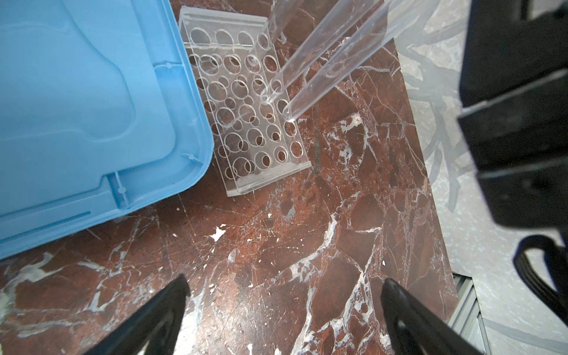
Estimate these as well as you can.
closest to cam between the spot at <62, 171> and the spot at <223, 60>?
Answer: The spot at <62, 171>
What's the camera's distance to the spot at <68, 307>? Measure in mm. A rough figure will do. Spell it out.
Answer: One hundred twenty-one millimetres
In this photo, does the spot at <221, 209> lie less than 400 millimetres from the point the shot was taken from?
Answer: Yes
